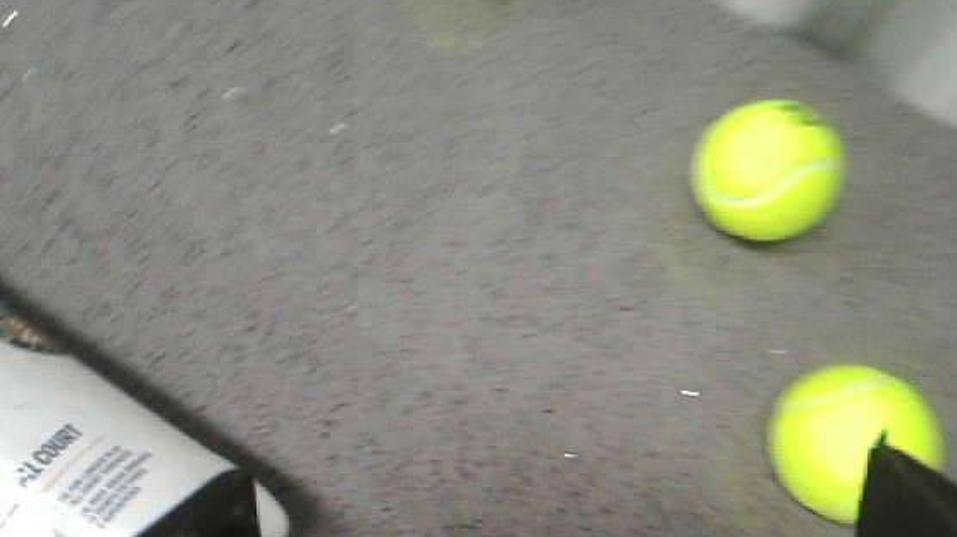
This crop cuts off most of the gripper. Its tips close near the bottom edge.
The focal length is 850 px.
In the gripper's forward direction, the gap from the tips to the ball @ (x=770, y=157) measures 29 cm.
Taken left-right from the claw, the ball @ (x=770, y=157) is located 10 cm right.
